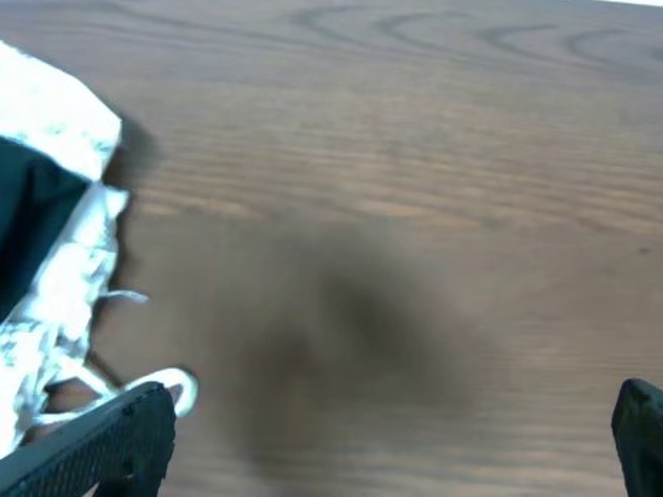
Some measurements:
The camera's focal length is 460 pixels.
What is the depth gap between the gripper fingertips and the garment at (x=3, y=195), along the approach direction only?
It's 0.131 meters.
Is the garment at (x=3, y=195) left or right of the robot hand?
I'd say left.
